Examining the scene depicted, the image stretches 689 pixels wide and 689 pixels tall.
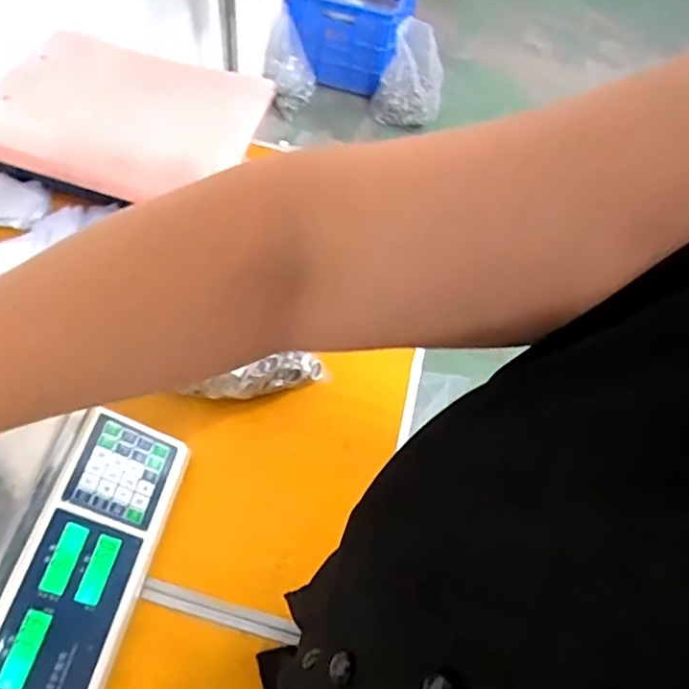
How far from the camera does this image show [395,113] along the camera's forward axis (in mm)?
1818

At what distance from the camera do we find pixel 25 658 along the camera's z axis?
1.498ft

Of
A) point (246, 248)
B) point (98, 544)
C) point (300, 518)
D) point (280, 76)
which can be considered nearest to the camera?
point (246, 248)

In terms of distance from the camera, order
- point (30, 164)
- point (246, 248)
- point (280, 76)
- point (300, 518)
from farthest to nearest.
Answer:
point (280, 76) → point (30, 164) → point (300, 518) → point (246, 248)

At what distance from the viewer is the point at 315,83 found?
1.85 metres

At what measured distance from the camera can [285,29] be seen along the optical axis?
161.9 cm

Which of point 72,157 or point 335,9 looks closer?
point 72,157

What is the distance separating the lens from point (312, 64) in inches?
70.53

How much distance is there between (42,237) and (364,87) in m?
1.44

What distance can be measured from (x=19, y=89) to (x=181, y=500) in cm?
51.3

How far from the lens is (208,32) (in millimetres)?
1236

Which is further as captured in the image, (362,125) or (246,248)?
(362,125)

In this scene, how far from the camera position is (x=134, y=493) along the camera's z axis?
544 mm

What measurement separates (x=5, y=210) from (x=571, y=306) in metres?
0.73

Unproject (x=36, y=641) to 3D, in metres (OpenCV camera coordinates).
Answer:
(-0.251, 0.243, 0.465)

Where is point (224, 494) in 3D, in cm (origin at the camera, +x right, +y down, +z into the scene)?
(-12.1, 15.1, 58.3)

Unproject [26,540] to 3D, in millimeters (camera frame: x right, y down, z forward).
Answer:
(-266, 164, 476)

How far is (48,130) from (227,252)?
55.0cm

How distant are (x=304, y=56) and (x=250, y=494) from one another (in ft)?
4.94

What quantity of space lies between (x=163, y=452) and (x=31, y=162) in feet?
1.21

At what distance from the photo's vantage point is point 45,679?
0.46m

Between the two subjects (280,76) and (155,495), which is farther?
(280,76)

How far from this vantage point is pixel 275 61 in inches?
65.28
